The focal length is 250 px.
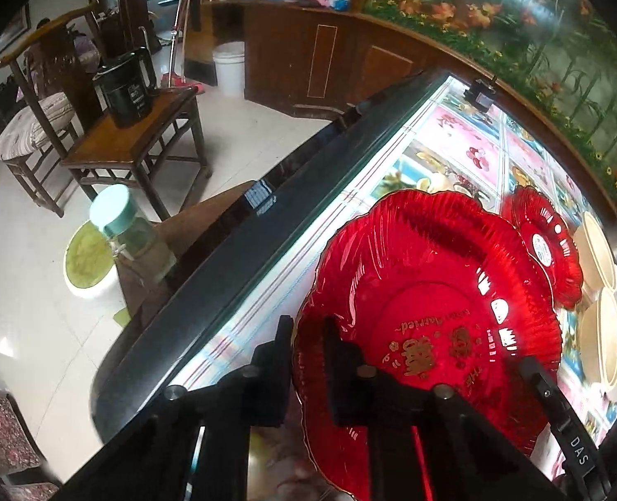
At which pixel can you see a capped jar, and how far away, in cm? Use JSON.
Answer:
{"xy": [120, 234], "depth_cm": 25.3}

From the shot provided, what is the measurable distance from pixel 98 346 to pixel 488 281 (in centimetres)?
114.5

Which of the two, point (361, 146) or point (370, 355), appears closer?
point (370, 355)

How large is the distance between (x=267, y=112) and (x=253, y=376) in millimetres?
1635

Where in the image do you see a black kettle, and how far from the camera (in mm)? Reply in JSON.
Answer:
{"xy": [125, 89], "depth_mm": 495}

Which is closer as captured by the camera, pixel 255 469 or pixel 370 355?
pixel 255 469

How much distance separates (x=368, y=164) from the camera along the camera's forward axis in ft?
0.731

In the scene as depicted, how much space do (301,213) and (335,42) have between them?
133.0 centimetres

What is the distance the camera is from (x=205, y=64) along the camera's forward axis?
1.394m

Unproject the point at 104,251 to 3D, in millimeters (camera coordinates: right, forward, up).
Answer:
(-540, 511, 1)

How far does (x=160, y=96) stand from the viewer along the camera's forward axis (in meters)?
0.675

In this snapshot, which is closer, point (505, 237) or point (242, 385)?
point (242, 385)

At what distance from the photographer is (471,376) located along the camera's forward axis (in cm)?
14.0

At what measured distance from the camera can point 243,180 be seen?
1.133 meters

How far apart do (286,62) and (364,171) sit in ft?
4.373

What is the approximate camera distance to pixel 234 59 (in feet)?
4.067

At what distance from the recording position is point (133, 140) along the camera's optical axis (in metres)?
0.562

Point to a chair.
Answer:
[35, 117]

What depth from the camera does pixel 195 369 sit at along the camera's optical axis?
0.412 ft

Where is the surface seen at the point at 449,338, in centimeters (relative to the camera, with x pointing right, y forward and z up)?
(10.0, 15.1, -6.1)
